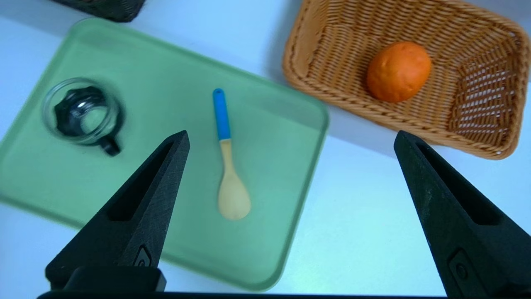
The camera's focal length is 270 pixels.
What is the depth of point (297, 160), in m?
0.368
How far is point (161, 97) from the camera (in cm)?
36.9
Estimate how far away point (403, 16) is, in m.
0.376
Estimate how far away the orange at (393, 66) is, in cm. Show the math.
True size: about 6.9 cm
Edges: (379, 52), (418, 91)
Size in pixels = sqrt((418 - 379)^2 + (91 - 52)^2) = 55 px
Depth = focal length * true size / size in pixels = 270 * 6.9 / 55 = 33.9 cm
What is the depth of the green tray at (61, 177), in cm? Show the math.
True size: about 38.8 cm
Edges: (27, 100), (304, 201)
Size in pixels = sqrt((304 - 27)^2 + (201 - 100)^2) = 295 px
Depth = focal length * true size / size in pixels = 270 * 38.8 / 295 = 35.5 cm
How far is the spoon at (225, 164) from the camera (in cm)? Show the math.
True size: about 17.1 cm
Edges: (212, 96), (237, 220)
Size in pixels = sqrt((237 - 212)^2 + (220 - 96)^2) = 126 px
Depth = focal length * true size / size in pixels = 270 * 17.1 / 126 = 36.6 cm
